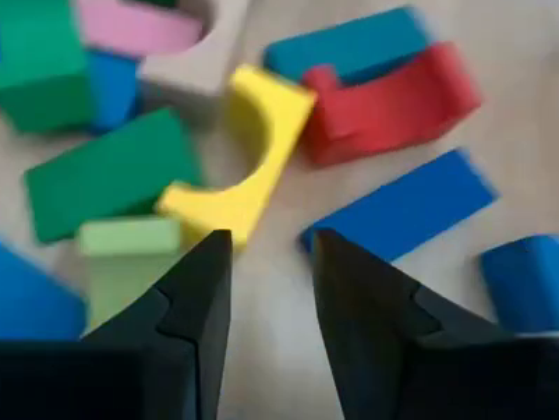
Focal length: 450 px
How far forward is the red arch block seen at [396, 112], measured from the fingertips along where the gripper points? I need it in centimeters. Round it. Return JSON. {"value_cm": 8}
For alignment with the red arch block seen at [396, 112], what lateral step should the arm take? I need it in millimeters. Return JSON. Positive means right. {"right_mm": 57}
